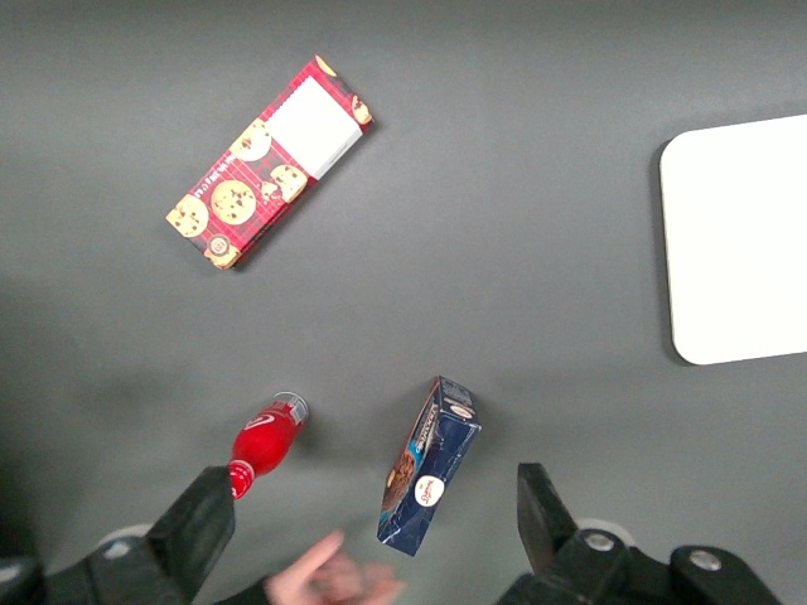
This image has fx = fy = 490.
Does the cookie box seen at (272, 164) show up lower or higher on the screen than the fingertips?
The cookie box seen at (272, 164) is higher in the image.
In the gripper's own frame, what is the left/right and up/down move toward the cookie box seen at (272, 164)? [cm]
You'd move 12.7 centimetres to the left and 14.4 centimetres up.
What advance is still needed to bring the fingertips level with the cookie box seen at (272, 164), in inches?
Around 15.0 inches to go.
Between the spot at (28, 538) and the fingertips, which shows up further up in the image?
In the image, the fingertips appear further up.
